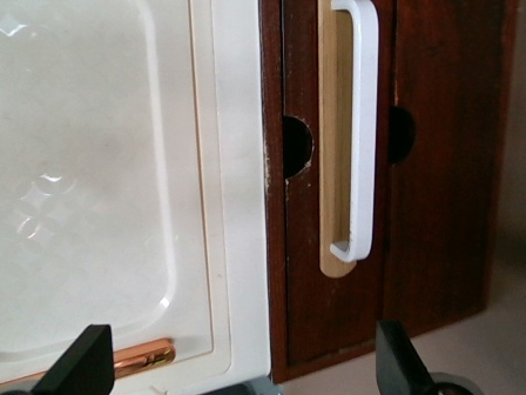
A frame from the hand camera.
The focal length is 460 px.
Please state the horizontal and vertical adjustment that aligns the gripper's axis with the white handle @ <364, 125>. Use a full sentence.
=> The end effector points straight at the white handle @ <364, 125> after shifting 66 millimetres to the right and 55 millimetres up.
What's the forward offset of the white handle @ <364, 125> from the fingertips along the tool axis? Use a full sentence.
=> Along the gripper's pointing direction, the white handle @ <364, 125> lies ahead of the fingertips by 117 millimetres.
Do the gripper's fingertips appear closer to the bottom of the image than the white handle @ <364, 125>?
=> Yes.
